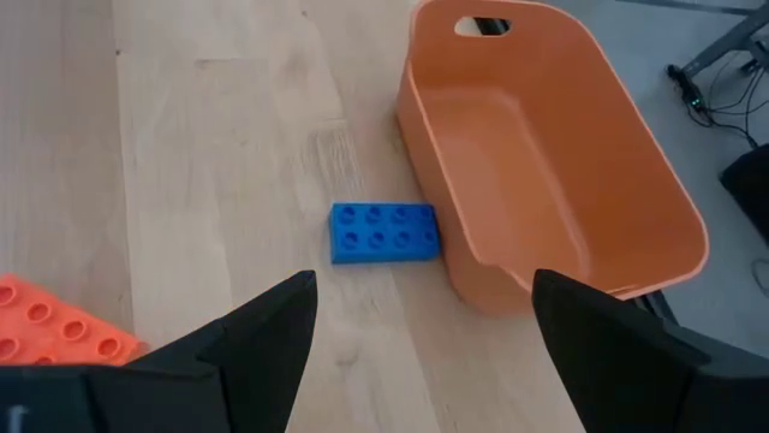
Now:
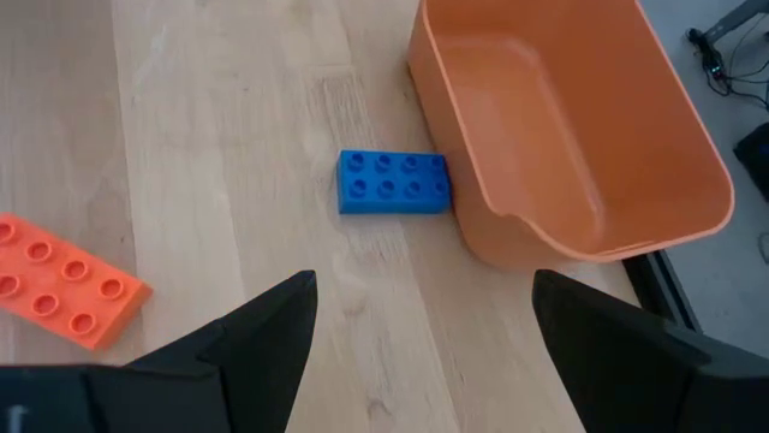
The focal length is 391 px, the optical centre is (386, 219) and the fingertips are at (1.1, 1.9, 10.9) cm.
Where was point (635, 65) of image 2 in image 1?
[608, 115]
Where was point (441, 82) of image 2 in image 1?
[426, 134]
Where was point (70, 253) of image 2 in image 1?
[69, 313]
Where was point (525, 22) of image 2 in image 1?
[506, 75]
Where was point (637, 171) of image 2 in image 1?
[617, 216]
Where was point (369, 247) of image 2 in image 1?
[361, 297]
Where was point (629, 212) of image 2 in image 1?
[612, 256]
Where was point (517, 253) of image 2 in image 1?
[503, 300]
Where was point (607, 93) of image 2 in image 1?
[585, 140]
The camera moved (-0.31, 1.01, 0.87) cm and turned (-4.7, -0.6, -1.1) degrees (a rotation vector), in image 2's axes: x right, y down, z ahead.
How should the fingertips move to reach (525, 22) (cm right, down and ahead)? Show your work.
In image 1: (506, 75)
Lens distortion: small, but there's too little parallax to triangulate reliably
Depth ≈ 29.3 cm
Right of the camera ≈ 10.6 cm
Down from the camera ≈ -14.9 cm
From the fingertips = (right, down, depth) − fingertips = (10.6, -14.9, 29.3) − (1.1, 1.9, 10.9) = (9.5, -16.8, 18.4) cm
Between the fingers? no
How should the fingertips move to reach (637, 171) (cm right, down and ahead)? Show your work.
In image 1: (617, 216)
Lens distortion: small
With the camera's turn undone = (617, 216) rotated by (4.7, 0.6, 1.1) degrees = (624, 188)
Disparity in y = 188 − 171 = 17 px
Pixels from centre = 188 − 219 = -31 px
Depth = (focal length × move down − pixels from centre × move ahead) / disparity = (391 × 1.01 − (-31) × 0.87) / 17 = (394.91 − (-26.97)) / 17 = 421.88 / 17 = 24.8 cm
Right of the camera ≈ 16.1 cm
Down from the camera ≈ -3.1 cm
From the fingertips = (right, down, depth) − fingertips = (16.1, -3.1, 24.8) − (1.1, 1.9, 10.9) = (15.0, -5.0, 13.9) cm
Between the fingers? no
